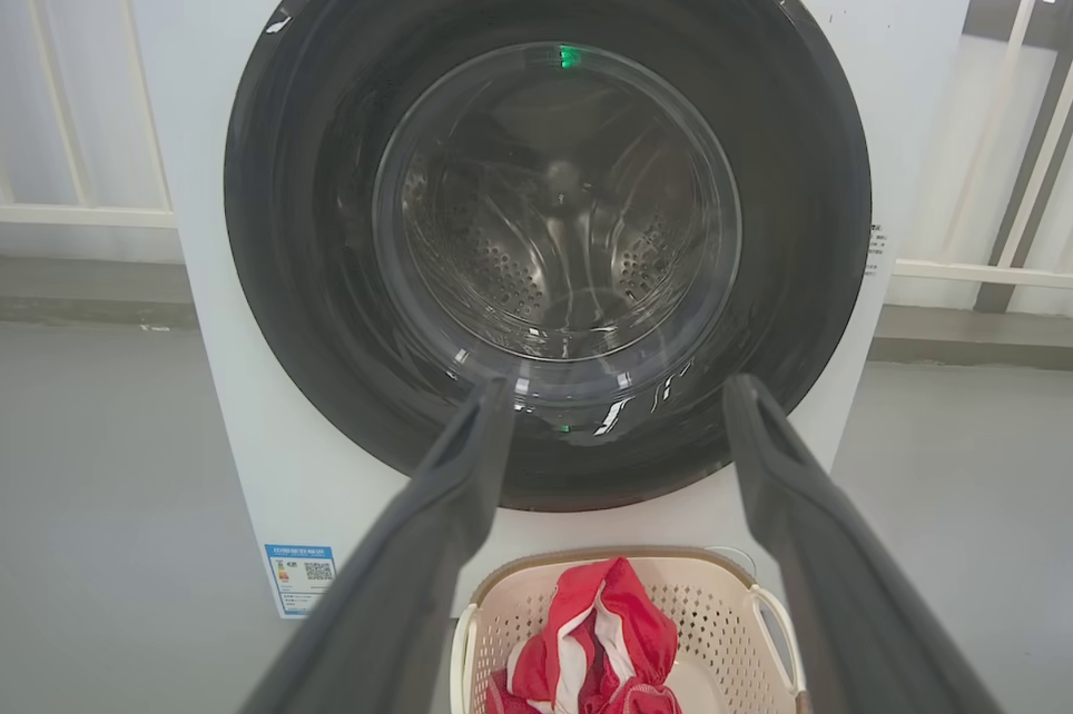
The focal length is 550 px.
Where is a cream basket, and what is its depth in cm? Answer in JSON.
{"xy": [729, 680], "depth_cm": 54.2}
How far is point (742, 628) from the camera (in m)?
0.530
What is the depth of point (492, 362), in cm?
50.3
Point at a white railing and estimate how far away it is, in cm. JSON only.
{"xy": [86, 212], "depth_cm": 117.4}
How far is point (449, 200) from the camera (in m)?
0.454
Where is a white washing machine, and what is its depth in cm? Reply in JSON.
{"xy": [541, 131], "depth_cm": 42.7}
